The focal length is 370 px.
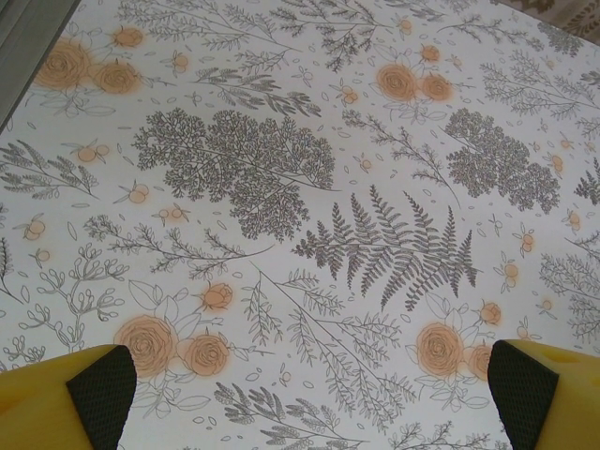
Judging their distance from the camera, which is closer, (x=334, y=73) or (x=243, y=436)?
(x=243, y=436)

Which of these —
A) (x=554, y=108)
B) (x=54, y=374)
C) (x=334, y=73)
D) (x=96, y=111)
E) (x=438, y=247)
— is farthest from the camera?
(x=554, y=108)

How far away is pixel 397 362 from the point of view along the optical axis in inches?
10.77

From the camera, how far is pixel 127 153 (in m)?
0.270

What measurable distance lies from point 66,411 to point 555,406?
9.3 centimetres

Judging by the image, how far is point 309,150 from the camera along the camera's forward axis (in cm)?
30.4

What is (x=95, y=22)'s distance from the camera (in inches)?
11.51

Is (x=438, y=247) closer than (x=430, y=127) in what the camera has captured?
Yes

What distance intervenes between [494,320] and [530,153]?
0.564ft

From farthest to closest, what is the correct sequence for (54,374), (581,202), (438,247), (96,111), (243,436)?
(581,202) > (438,247) > (96,111) > (243,436) > (54,374)

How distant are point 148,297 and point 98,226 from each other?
61 mm

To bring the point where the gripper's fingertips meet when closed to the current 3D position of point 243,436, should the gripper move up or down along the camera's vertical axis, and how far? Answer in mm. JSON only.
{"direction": "down", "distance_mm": 104}

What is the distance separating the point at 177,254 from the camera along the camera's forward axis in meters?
0.259

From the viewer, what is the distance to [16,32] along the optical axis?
278mm

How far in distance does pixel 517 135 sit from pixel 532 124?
0.027 metres

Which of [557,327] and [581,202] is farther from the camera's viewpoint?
[581,202]

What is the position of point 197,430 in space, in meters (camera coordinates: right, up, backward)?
(-0.068, -0.132, -0.234)

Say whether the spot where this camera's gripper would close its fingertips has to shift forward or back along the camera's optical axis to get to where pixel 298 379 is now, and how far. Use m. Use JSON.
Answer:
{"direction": "forward", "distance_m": 0.162}

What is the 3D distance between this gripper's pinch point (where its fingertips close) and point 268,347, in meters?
0.173

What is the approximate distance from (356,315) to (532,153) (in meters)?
0.246

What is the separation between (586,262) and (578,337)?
0.072 metres

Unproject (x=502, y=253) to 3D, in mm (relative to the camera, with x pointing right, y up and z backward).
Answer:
(175, -25, -319)

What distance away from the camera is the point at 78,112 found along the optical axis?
270 mm

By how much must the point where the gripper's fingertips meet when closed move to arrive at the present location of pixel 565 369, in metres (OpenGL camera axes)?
(0.050, 0.006, 0.023)

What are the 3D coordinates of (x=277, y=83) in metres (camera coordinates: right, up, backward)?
(-0.023, 0.122, -0.313)

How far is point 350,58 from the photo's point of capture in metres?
0.338

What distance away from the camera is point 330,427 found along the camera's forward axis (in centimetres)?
25.1
